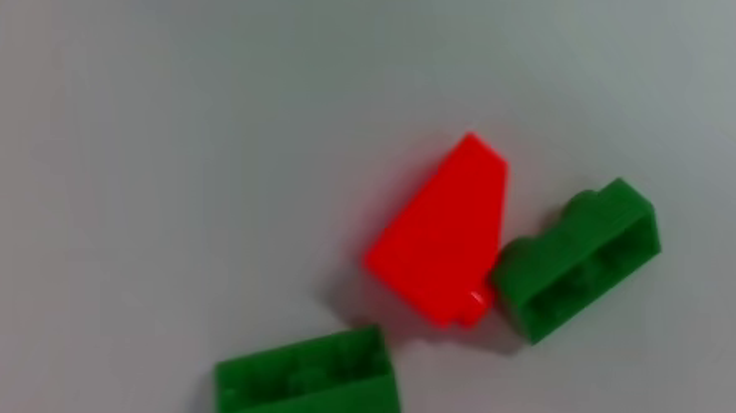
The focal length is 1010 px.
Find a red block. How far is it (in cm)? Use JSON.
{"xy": [438, 252], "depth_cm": 18.1}
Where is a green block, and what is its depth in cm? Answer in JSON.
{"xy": [548, 277], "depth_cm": 17.9}
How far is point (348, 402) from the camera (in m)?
0.17
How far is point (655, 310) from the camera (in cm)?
19.4
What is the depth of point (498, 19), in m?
0.20
